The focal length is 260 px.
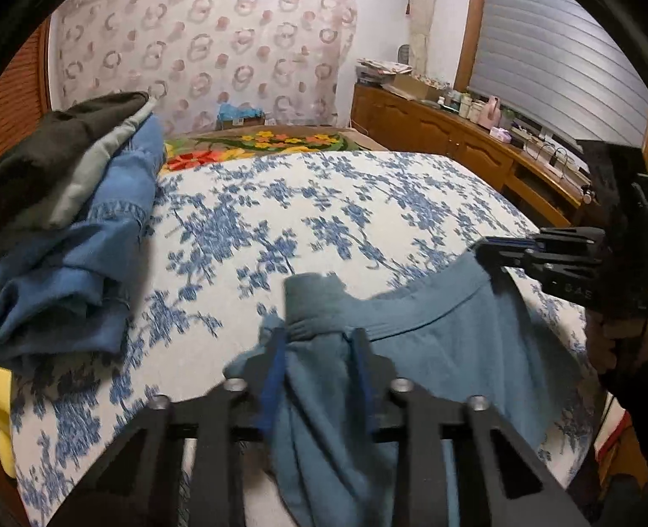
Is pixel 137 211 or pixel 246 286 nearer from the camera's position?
pixel 137 211

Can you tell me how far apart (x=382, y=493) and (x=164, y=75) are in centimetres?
211.5

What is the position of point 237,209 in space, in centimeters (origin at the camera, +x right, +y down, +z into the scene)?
(-8.3, -5.2, 24.0)

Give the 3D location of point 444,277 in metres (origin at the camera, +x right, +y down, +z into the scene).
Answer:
(0.096, 0.010, 0.191)

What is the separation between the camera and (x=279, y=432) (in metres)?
0.099

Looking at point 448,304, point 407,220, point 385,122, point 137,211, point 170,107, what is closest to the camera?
point 137,211

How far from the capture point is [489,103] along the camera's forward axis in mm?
1180

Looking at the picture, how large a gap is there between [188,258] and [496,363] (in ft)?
0.794

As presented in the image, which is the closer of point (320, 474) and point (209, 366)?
point (320, 474)

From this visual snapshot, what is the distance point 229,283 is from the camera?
0.178m

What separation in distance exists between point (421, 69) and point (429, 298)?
2.274 m

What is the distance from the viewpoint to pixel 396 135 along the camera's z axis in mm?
1708

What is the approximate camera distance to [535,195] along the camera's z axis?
951 millimetres

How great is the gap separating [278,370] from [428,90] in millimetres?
1956

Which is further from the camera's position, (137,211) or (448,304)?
(448,304)

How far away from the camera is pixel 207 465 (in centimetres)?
4.1

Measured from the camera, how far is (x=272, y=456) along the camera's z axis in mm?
93

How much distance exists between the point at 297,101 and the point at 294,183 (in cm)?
191.6

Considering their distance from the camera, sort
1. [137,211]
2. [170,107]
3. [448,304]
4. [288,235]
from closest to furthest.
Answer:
1. [137,211]
2. [448,304]
3. [288,235]
4. [170,107]

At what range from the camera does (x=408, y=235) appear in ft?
0.809

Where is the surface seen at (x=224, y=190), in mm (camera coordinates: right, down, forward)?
(-108, -80, 263)

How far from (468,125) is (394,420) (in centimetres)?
169.6

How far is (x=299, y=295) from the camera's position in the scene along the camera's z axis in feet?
0.465
